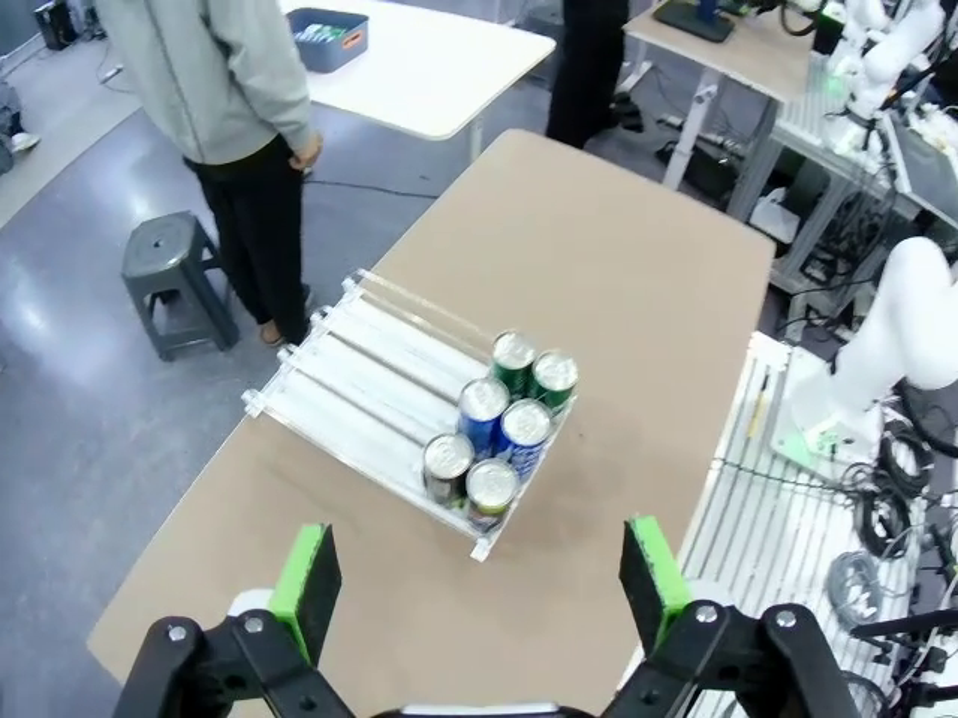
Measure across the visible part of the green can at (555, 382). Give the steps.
Physical size ≈ 5.0 cm
Opposite edges: (533, 371), (573, 391)
Size in the image = √((573 − 533)² + (391 − 371)²) = 45 px
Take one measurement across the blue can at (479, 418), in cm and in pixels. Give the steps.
Physical size ≈ 4.3 cm
Opposite edges: (460, 418), (500, 418)
Size in the image = 500 − 460 = 40 px
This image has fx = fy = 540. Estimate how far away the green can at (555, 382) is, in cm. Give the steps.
Distance = focal length × physical size / size in the image = 540 × 5.0 / 45 = 60.0 cm
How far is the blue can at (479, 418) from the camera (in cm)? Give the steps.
Distance = focal length × physical size / size in the image = 540 × 4.3 / 40 = 58.0 cm
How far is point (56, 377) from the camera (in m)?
1.665
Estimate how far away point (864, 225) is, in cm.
211.6
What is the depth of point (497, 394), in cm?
57.8
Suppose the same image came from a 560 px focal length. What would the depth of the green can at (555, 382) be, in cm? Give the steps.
Distance = focal length × physical size / size in the image = 560 × 5.0 / 45 = 62.2 cm
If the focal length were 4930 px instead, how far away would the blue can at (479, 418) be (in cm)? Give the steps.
Distance = focal length × physical size / size in the image = 4930 × 4.3 / 40 = 530.0 cm
